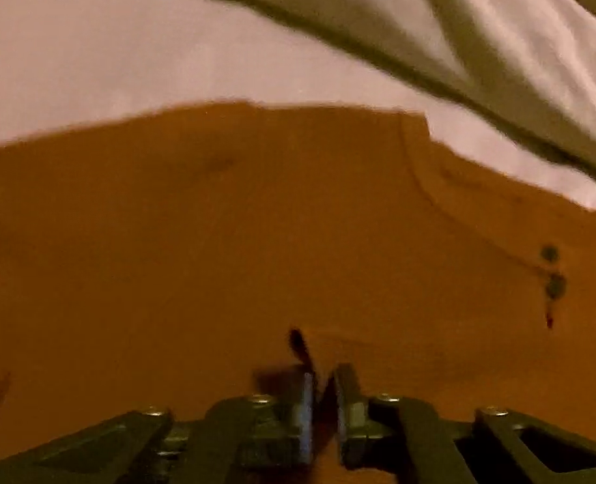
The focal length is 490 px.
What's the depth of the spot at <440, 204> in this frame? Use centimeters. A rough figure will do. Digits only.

27

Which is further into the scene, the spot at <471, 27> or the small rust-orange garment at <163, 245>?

spot at <471, 27>

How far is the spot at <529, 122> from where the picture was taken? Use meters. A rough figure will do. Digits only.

0.34

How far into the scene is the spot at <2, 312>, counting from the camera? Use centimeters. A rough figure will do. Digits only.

16

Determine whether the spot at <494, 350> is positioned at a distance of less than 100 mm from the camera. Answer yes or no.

no

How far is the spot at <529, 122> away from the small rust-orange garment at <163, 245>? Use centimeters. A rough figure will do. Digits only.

29

